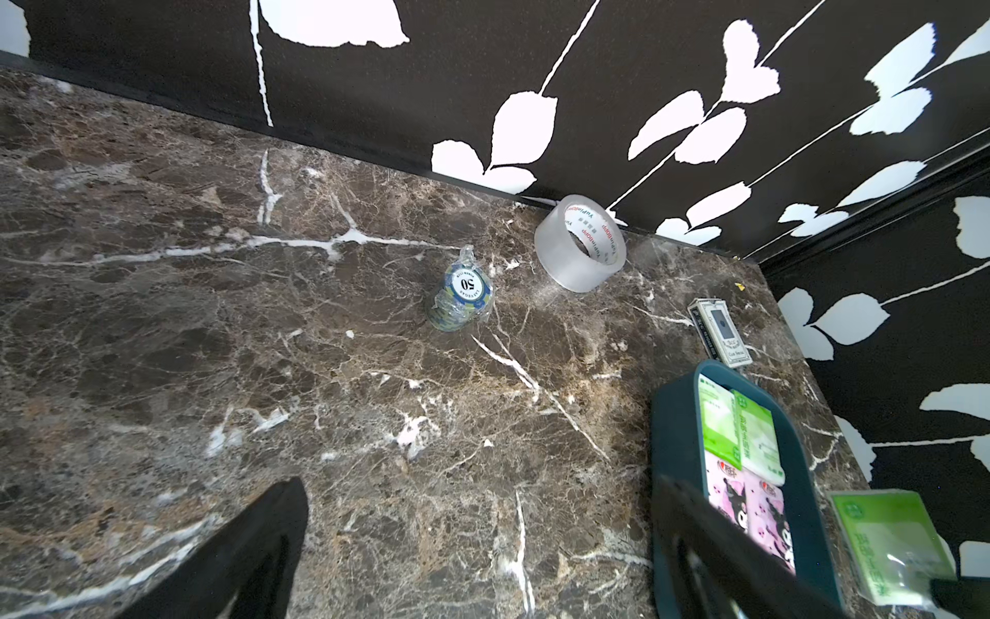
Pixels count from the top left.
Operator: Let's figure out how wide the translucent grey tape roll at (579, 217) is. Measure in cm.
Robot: ~9.1 centimetres
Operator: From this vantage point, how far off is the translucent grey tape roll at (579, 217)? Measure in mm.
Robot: ~427 millimetres
